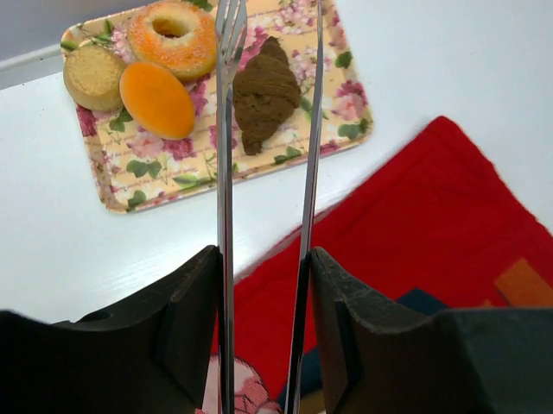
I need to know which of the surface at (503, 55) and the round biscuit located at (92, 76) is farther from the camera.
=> the surface at (503, 55)
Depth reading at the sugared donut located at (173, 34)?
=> approx. 344 millimeters
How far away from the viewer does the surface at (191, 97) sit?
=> approx. 363 millimeters
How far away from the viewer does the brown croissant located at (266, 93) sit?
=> approx. 319 millimeters
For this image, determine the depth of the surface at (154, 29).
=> approx. 336 millimeters
